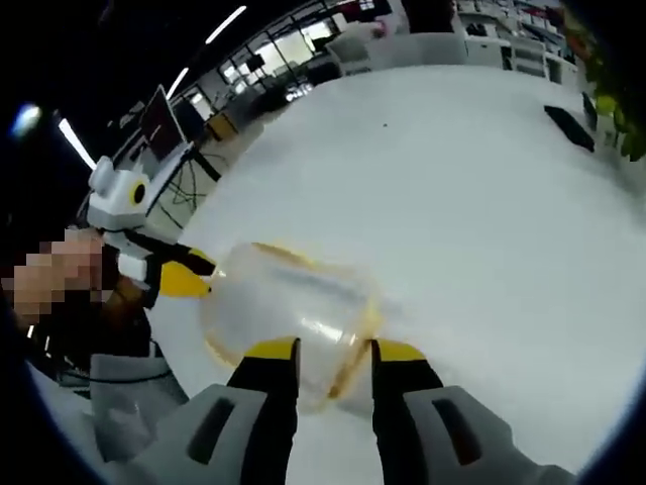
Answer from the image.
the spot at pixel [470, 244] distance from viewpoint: 7 in
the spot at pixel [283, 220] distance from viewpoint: 13 in
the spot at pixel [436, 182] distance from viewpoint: 10 in
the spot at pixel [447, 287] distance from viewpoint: 7 in
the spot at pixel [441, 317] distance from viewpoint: 7 in
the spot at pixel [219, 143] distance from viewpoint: 164 in
